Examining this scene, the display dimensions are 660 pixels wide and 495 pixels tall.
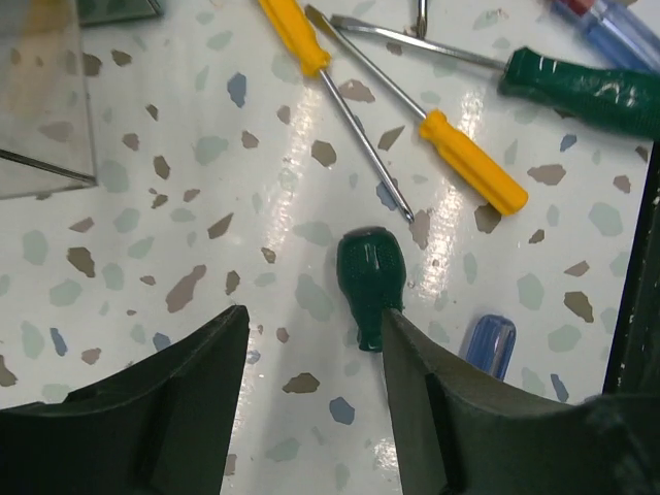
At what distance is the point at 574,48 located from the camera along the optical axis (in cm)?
22.3

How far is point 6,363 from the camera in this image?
0.22 metres

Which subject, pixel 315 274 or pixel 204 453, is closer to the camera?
pixel 204 453

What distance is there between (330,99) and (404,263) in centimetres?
10.1

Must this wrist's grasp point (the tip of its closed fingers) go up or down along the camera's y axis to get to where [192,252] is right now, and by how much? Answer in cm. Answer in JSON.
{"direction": "up", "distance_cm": 2.4}

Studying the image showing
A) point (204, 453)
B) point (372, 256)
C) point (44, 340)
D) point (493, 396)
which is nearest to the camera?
point (493, 396)

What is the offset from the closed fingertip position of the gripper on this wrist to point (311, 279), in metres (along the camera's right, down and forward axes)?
(-0.005, -0.009, 0.071)

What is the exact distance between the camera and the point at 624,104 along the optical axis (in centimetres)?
19.6

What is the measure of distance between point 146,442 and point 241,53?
0.21 m

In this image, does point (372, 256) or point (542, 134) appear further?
point (542, 134)

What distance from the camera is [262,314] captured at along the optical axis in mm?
218

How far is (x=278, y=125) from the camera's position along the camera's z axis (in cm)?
22.3

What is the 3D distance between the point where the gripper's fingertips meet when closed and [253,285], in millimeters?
80

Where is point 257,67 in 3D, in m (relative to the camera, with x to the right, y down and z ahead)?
(-0.045, -0.103, 0.225)

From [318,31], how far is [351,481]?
24.8 centimetres

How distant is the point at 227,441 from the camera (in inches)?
4.70

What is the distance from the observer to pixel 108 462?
0.184ft

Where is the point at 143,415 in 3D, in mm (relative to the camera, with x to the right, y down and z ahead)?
(-32, 27, 66)

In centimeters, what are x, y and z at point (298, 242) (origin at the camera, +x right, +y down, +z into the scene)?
(-2.1, -0.4, 22.0)

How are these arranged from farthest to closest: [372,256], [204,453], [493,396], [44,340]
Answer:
[44,340]
[372,256]
[204,453]
[493,396]

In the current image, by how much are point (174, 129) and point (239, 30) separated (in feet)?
0.22

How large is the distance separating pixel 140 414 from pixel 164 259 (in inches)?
6.66

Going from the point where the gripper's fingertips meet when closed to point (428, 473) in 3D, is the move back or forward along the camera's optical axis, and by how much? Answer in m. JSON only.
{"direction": "back", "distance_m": 0.069}

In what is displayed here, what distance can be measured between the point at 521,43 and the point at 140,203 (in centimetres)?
23.1

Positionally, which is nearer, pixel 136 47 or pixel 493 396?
pixel 493 396

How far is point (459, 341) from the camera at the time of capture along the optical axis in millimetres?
217

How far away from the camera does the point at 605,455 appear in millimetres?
34
